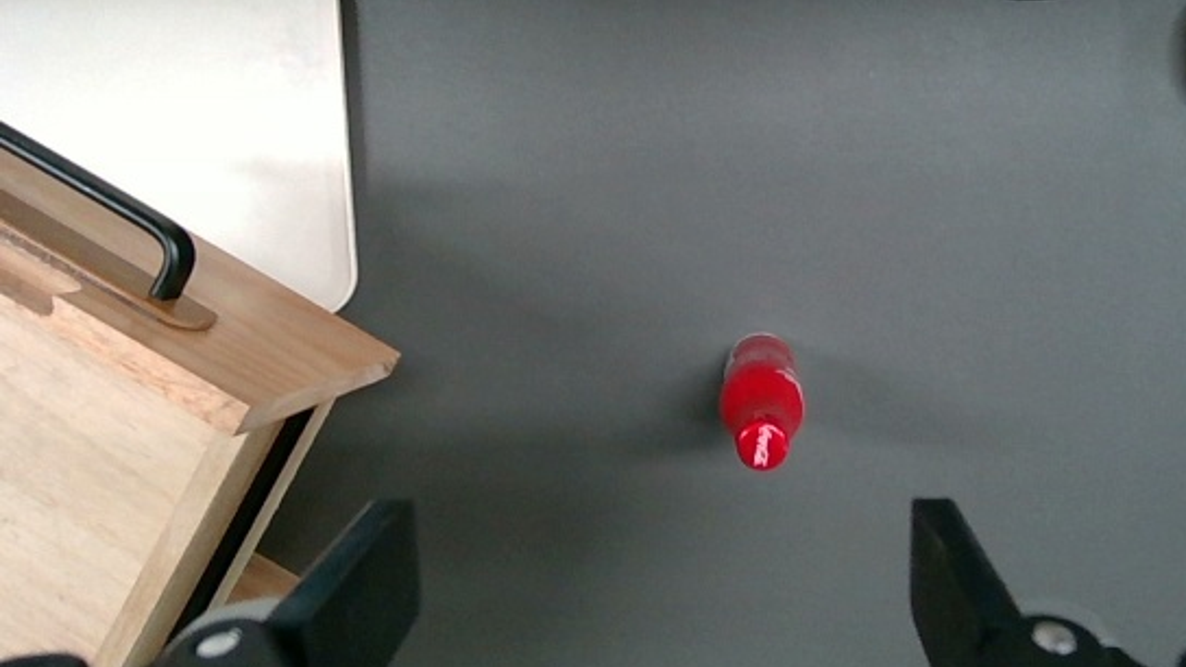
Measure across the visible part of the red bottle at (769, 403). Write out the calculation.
Actual size ≈ 5.1 cm
Opposite edges: (720, 403), (805, 403)
Size in pixels = 805 − 720 = 85 px
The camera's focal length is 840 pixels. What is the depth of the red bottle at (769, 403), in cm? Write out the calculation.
Depth = focal length × actual size ÷ size in pixels = 840 × 5.1 ÷ 85 = 50.4 cm
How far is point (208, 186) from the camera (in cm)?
63.6
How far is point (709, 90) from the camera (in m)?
0.61
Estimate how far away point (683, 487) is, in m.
0.64
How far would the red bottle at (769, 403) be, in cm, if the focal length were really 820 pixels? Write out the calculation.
Depth = focal length × actual size ÷ size in pixels = 820 × 5.1 ÷ 85 = 49.2 cm
